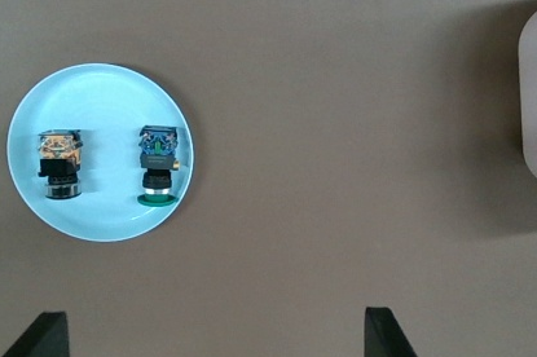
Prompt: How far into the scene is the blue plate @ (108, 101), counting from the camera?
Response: 20.0 inches.

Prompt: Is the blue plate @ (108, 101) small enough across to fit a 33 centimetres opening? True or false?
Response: True.

